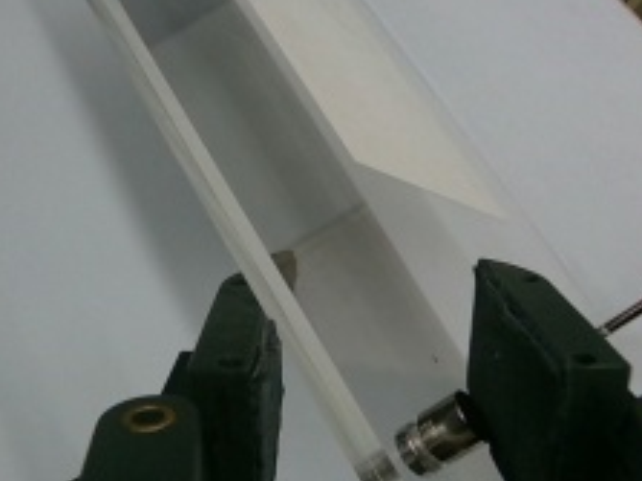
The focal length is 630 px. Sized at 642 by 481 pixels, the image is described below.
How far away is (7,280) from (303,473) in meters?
0.119

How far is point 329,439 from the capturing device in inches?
8.44

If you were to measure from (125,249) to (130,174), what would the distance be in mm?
35

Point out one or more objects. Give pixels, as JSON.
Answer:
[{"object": "clear plate", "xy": [292, 200]}]

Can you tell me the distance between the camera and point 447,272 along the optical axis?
27.6cm

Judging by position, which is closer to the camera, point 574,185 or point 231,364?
point 231,364

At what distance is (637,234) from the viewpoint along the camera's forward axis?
32.9cm

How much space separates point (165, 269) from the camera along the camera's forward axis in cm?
23.1

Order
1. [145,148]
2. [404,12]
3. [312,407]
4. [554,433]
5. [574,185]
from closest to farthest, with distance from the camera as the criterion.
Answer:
1. [554,433]
2. [312,407]
3. [145,148]
4. [574,185]
5. [404,12]

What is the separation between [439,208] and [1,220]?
0.183 m

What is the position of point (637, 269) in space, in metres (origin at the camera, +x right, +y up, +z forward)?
(0.160, -0.015, 0.314)

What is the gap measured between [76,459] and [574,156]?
29.1 cm

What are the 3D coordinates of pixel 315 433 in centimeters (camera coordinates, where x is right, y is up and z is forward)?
(-0.2, -6.7, 21.4)

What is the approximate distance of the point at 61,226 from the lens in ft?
0.749

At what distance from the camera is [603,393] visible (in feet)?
0.233

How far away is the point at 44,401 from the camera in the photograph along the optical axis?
0.193 meters

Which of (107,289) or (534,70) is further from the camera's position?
(534,70)

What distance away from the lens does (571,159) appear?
345 millimetres
